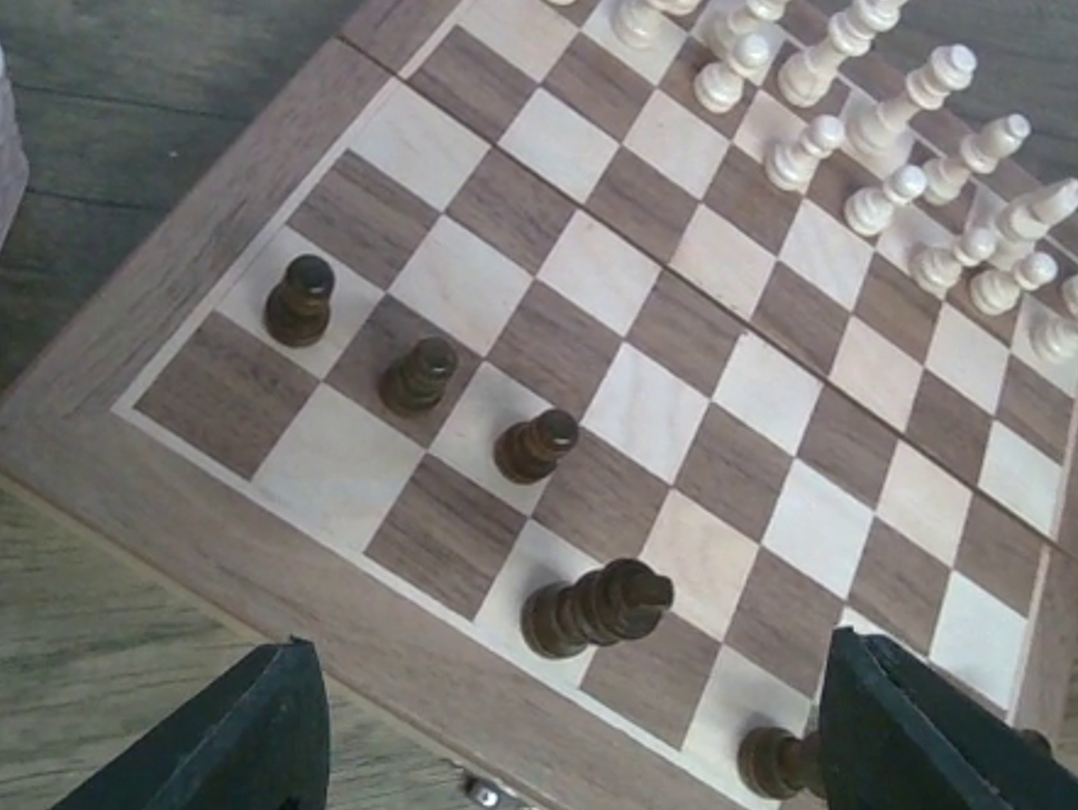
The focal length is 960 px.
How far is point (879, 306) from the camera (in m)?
0.314
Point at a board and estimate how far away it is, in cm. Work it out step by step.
Location: (823, 442)
Edge pixels: (255, 124), (1045, 733)
Size in the image = sqrt((1045 - 255)^2 + (733 - 124)^2) = 997 px
Real size: about 28.2 cm
Distance = focal length * real size / size in the image = 960 * 28.2 / 997 = 27.2 cm
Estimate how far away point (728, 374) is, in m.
0.280
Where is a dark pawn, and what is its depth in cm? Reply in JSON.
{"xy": [618, 601], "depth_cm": 19.0}
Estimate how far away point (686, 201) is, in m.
0.298
